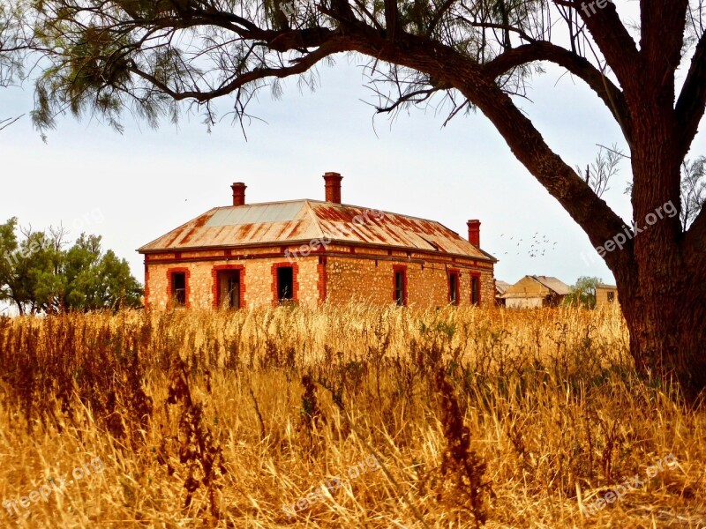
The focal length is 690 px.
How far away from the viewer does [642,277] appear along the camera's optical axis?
4.84m

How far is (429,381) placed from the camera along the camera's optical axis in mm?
4820

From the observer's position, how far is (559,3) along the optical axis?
17.6 ft

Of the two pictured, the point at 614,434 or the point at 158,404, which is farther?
the point at 158,404

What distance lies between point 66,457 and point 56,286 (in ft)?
99.7

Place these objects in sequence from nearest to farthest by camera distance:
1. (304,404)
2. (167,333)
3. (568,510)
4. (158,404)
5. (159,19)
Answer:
1. (568,510)
2. (304,404)
3. (158,404)
4. (159,19)
5. (167,333)

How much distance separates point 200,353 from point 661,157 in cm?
401

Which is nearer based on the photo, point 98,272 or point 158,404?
point 158,404

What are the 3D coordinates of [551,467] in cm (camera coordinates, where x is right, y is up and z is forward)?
(100, -103, 351)

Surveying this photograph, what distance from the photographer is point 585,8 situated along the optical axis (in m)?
5.02

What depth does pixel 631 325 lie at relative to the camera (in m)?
5.02

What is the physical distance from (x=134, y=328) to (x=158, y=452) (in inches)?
222

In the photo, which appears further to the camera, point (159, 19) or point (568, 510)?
point (159, 19)

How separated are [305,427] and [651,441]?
6.62 ft

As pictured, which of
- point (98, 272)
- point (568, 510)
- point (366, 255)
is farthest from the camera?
point (98, 272)

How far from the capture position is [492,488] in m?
3.29

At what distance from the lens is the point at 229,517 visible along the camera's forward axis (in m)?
3.05

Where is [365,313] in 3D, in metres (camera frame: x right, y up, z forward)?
(0.22, -0.84, 11.89)

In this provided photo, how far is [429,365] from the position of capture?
5121mm

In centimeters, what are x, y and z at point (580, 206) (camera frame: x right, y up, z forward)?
(166, 42, 505)

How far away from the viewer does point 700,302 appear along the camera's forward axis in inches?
185

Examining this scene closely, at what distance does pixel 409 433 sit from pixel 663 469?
4.45ft

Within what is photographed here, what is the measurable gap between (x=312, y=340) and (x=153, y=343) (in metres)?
1.78
